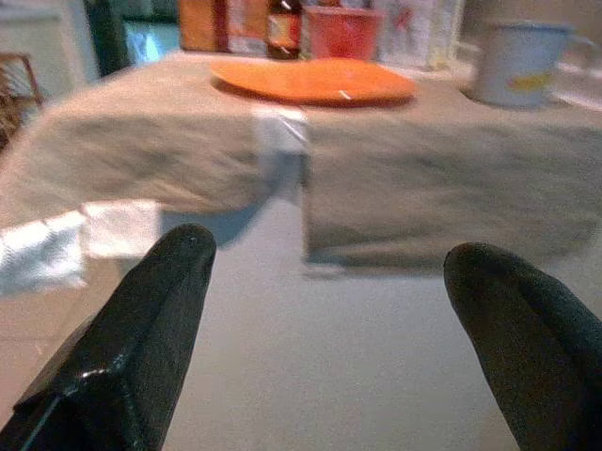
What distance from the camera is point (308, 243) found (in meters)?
0.415

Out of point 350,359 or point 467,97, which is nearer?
point 467,97

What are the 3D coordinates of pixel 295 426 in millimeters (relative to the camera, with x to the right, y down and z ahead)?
(-16, 341, 638)

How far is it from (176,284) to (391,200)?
33.6 centimetres

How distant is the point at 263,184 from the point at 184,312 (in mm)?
303

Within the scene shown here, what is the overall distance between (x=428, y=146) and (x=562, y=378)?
323 mm

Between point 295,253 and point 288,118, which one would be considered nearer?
point 288,118

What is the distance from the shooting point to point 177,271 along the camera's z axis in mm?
77

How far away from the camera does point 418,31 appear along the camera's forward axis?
2.084ft

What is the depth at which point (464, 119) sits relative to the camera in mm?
356

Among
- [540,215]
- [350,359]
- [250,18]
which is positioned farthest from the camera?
[250,18]

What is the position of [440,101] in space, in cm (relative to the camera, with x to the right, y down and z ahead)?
(14.9, -13.5, 41.6)

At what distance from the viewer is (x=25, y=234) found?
32.7 centimetres

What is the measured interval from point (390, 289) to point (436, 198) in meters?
0.141

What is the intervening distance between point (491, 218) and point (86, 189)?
0.411 metres

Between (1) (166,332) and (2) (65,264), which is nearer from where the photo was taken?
(1) (166,332)

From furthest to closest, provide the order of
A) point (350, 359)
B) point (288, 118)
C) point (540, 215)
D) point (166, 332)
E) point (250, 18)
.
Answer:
point (250, 18) > point (350, 359) > point (540, 215) > point (288, 118) > point (166, 332)

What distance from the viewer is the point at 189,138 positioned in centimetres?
33.7

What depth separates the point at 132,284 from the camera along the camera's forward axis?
71 mm

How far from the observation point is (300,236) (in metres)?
0.427

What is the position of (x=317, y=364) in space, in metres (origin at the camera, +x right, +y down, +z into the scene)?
(0.018, 0.203, 0.549)

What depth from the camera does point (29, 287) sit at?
1.107 ft

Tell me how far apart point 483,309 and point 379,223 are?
320 mm
